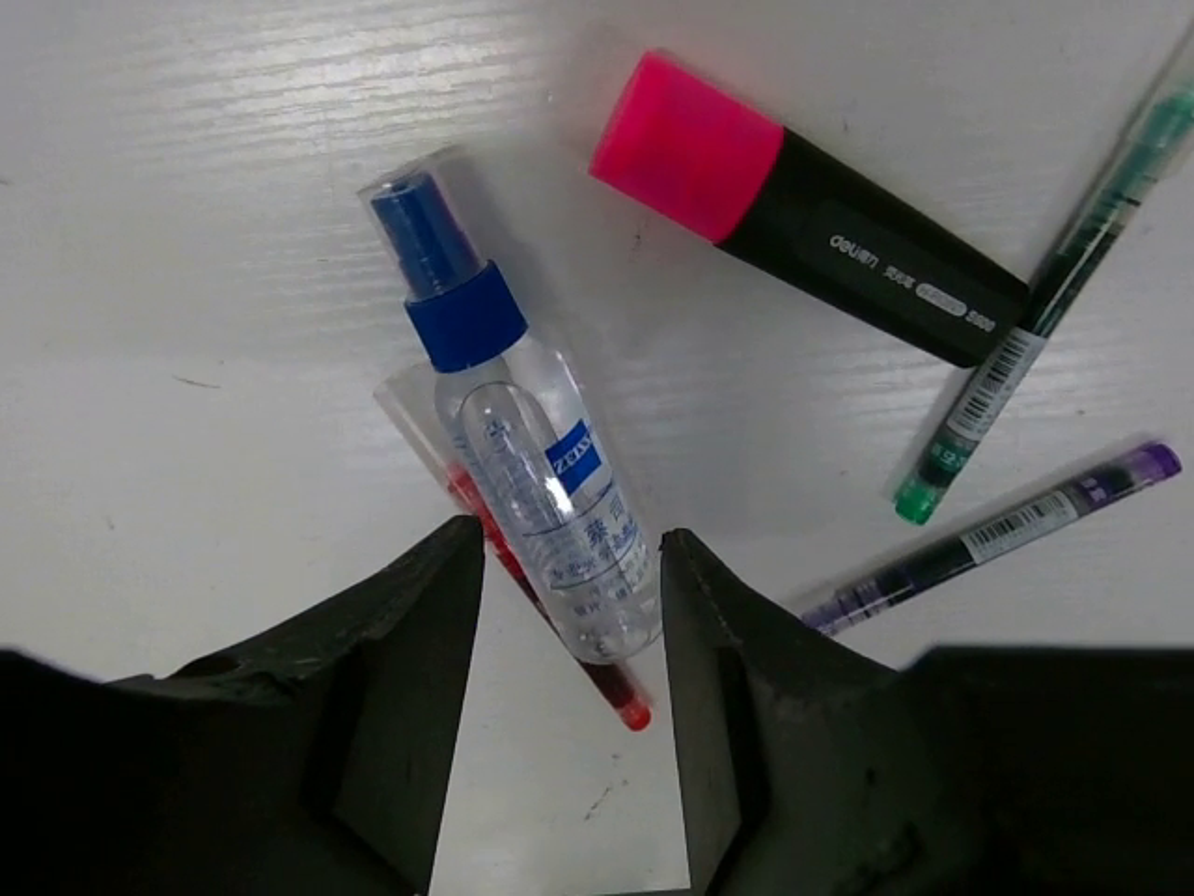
To fit around the pink highlighter located at (685, 148), the fingers should spread 2.6 centimetres.
The estimated distance from the pink highlighter located at (685, 148) to the green pen located at (1153, 148) is 10.3 centimetres.
Seen from the camera, the pink highlighter located at (685, 148) lies at a depth of 14.5 centimetres.
